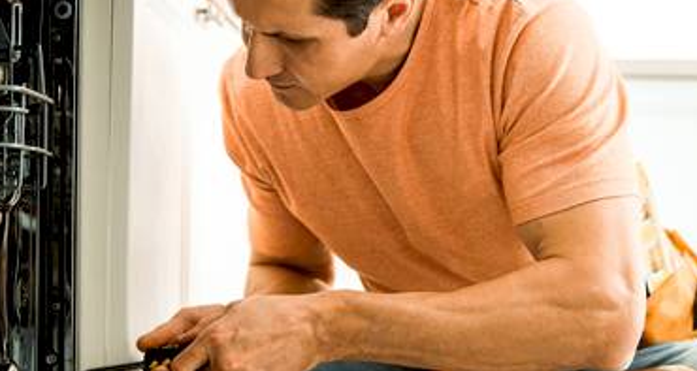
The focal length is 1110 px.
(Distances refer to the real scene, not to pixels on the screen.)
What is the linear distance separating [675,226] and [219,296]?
3.76 feet

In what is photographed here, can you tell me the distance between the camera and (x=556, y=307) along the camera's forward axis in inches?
39.3

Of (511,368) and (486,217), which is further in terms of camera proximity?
(486,217)

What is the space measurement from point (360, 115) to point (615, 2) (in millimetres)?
1992

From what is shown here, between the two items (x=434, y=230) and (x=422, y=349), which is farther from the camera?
(x=434, y=230)

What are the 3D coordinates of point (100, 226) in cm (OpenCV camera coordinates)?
(-22, 4, 98)

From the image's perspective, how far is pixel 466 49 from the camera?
1159 mm

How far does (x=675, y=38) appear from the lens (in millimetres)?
3001

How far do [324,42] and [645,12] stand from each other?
2156mm

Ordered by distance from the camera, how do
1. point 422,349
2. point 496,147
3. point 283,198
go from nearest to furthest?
1. point 422,349
2. point 496,147
3. point 283,198

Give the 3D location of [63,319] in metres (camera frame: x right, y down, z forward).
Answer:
(-0.25, 0.12, 0.97)

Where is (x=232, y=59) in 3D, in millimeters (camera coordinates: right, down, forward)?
(-137, -149, 1330)

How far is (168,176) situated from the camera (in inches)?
45.7

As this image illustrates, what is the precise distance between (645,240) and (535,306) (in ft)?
1.10

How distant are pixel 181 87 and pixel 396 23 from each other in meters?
0.26

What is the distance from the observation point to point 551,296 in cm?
100

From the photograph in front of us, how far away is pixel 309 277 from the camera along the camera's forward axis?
56.4 inches

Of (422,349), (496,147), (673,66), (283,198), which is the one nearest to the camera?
(422,349)

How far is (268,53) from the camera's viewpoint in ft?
3.44

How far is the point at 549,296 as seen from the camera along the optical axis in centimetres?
100

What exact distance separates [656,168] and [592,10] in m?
0.79

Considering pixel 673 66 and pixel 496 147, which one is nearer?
pixel 496 147

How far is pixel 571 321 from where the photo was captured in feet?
3.28
